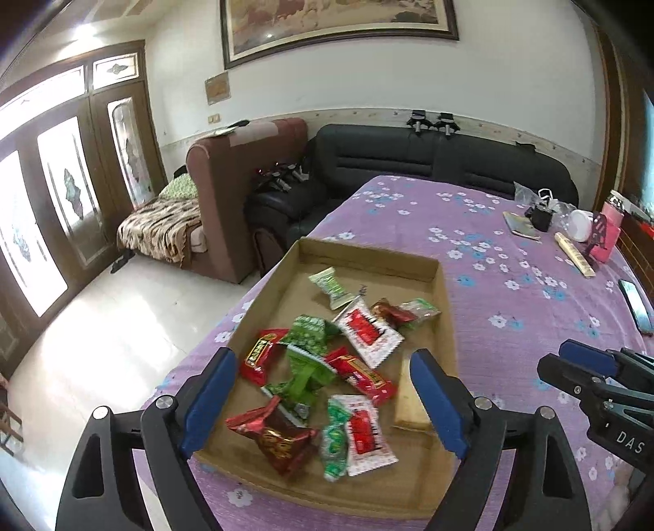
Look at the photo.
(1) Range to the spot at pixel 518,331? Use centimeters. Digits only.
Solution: 24.1
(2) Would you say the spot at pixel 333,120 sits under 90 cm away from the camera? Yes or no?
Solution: No.
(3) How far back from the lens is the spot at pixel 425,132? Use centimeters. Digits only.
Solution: 121.3
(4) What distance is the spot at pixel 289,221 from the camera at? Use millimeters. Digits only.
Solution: 1243
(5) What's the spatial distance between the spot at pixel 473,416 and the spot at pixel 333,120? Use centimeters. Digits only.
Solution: 190.3
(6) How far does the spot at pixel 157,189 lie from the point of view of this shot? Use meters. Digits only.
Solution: 2.396
